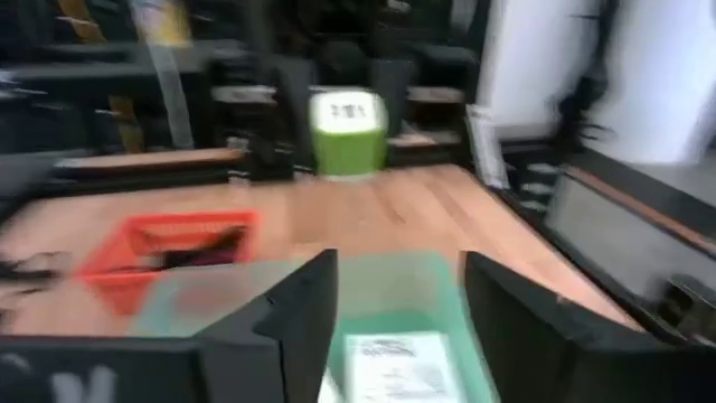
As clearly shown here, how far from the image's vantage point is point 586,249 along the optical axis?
1.606 m

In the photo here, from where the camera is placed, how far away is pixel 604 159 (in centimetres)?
248.3

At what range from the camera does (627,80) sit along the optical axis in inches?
90.45

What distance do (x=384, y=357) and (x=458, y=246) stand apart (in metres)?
0.209

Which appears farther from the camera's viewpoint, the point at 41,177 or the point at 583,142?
the point at 583,142

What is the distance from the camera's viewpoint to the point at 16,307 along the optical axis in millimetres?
363

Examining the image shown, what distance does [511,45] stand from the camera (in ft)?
9.009

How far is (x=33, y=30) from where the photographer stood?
805 mm

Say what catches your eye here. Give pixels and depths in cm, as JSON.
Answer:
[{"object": "block", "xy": [348, 134], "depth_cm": 17.6}]

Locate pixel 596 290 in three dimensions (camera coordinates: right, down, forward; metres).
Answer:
(0.255, 0.092, 0.389)

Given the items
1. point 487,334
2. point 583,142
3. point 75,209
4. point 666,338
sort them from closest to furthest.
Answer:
1. point 487,334
2. point 666,338
3. point 75,209
4. point 583,142

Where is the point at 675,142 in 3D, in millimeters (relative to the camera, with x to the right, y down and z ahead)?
(1997, -401, 2279)

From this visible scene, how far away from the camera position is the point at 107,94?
0.822 meters

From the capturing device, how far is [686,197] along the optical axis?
200.5 centimetres

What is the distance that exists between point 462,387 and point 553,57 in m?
3.220

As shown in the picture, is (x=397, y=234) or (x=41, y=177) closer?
(x=397, y=234)

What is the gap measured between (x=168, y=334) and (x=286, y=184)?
0.345 m

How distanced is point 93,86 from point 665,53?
2.827m
